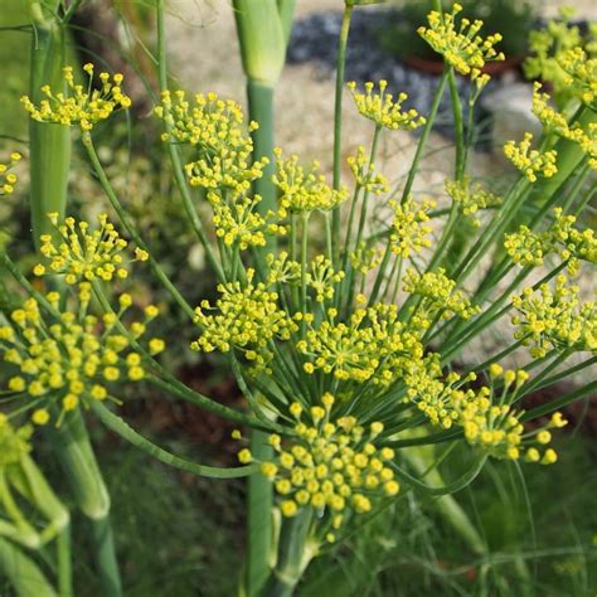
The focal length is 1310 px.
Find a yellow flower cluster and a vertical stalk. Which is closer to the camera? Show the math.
Yellow flower cluster: at (329, 466), depth ≈ 31.3 cm
Vertical stalk: at (263, 81), depth ≈ 42.3 cm
Compare the depths: 31.3 < 42.3
Closer: yellow flower cluster
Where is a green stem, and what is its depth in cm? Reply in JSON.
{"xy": [132, 227], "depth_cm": 37.2}
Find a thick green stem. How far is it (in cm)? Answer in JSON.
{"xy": [339, 120], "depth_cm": 37.7}
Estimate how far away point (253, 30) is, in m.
0.420
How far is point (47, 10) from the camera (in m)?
0.364
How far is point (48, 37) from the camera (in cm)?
36.8
